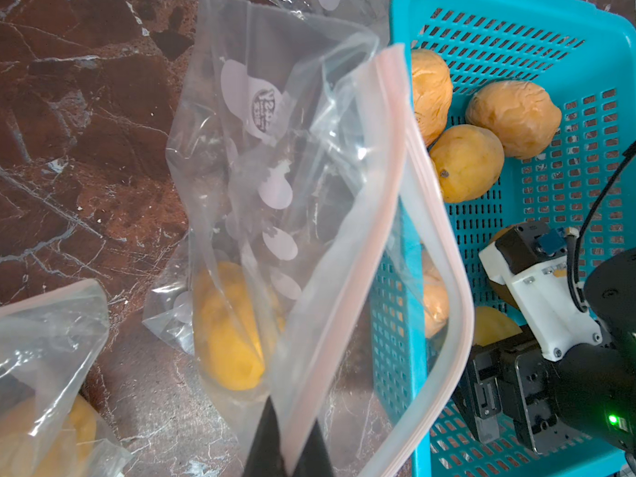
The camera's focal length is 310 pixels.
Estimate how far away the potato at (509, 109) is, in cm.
30.6
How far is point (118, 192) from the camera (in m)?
0.240
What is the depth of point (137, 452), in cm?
24.1
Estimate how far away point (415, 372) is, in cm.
19.4
